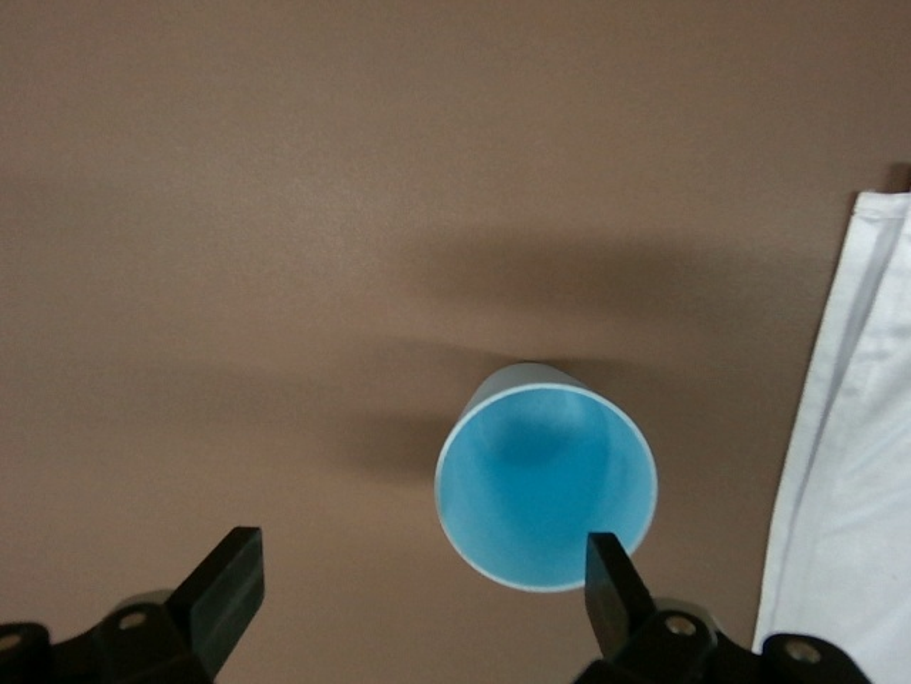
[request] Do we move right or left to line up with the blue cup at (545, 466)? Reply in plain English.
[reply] Aligning the TCP with the blue cup at (545, 466) requires a shift to the right.
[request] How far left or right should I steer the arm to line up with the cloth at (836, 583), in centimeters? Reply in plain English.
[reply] To be in line with the cloth at (836, 583), the fingertips should slide 20.1 cm to the right.
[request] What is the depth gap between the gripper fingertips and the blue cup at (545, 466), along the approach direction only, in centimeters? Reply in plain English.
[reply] The along-axis distance from the fingertips to the blue cup at (545, 466) works out to 10.7 cm.
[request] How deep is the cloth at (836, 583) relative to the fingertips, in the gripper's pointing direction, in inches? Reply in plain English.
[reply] Looking down the gripper's axis, the fingertips are behind the cloth at (836, 583) by 4.3 in.
